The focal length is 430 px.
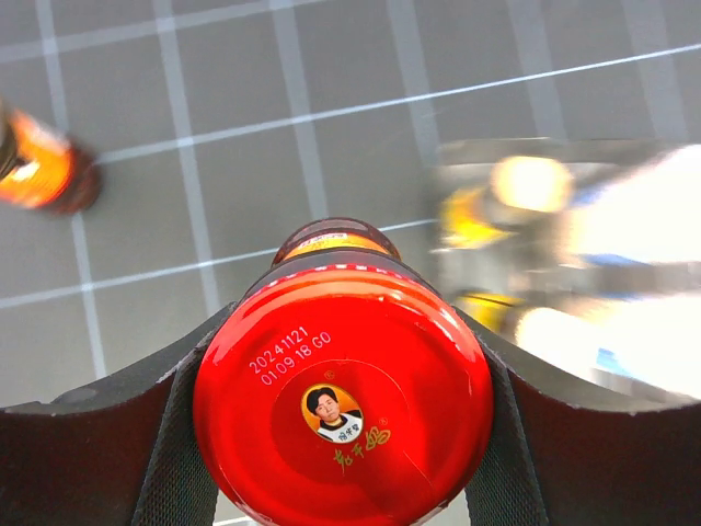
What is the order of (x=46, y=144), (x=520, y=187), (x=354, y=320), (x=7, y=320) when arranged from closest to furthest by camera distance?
(x=354, y=320) < (x=520, y=187) < (x=46, y=144) < (x=7, y=320)

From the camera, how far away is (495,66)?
1.244ft

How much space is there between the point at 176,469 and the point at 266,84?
35.1 cm

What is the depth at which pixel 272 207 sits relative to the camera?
0.370m

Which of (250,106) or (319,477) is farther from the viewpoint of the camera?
(250,106)

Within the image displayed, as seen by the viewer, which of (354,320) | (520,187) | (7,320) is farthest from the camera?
(7,320)

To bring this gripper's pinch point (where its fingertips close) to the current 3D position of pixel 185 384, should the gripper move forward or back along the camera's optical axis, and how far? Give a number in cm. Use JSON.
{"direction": "back", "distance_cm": 5.5}

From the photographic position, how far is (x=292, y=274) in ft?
0.298

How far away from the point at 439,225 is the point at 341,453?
299 millimetres

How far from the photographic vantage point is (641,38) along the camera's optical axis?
0.382 m

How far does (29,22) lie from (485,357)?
48.3cm

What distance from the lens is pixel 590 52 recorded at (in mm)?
381

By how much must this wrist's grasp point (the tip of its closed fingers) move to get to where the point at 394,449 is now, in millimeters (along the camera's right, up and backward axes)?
(13, -21, 59)

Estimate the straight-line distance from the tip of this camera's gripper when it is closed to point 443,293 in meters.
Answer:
0.232

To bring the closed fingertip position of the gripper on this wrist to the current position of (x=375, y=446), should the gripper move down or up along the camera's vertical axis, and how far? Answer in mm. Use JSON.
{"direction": "down", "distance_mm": 20}

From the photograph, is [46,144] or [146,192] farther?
[146,192]

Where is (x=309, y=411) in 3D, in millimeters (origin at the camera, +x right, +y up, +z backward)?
(-9, -30, -89)

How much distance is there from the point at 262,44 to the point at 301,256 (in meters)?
0.343

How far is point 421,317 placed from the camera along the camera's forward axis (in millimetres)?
85

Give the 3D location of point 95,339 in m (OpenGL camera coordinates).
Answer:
(-0.217, -0.063, -0.363)

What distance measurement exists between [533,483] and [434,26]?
15.59 inches

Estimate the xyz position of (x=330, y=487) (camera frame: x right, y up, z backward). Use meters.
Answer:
(-0.005, -0.048, -0.092)

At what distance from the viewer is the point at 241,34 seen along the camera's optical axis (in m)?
0.378

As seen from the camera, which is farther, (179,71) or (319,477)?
(179,71)

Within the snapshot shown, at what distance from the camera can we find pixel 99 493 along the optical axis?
0.208 ft

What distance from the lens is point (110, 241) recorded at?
36.7 centimetres

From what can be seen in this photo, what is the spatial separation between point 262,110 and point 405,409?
0.342 metres
